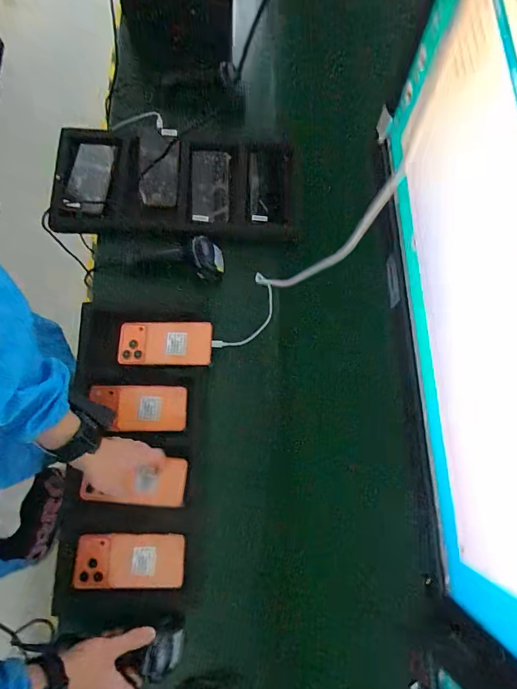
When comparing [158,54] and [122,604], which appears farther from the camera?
[158,54]

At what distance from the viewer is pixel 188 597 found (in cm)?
61.2

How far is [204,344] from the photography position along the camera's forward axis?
69.7 centimetres

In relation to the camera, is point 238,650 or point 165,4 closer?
point 238,650

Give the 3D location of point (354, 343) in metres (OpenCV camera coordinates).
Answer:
(0.158, -0.001, 0.649)

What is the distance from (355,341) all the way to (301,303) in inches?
4.27

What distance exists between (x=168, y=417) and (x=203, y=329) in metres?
0.166

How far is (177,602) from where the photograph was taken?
608 mm

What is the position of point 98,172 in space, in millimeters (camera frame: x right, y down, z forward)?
(-317, -340, 780)

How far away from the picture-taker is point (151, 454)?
58.9cm

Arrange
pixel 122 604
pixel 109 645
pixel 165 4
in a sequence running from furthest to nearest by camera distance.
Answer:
pixel 165 4
pixel 122 604
pixel 109 645

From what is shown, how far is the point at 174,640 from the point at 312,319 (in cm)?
51.8

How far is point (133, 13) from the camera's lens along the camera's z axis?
924 mm

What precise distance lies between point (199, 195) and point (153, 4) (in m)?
0.493

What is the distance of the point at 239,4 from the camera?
897 mm

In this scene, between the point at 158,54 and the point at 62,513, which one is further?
the point at 158,54

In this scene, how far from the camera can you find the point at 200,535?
0.638 meters

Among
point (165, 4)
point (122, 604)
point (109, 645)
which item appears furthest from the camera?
point (165, 4)

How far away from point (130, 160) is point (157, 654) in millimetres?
833

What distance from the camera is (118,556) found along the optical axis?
0.612 meters

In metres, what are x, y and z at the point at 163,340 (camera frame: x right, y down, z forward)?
(-0.168, -0.007, 0.699)

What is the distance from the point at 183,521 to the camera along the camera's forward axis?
2.105 ft

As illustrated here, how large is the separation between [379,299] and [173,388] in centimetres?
37.4
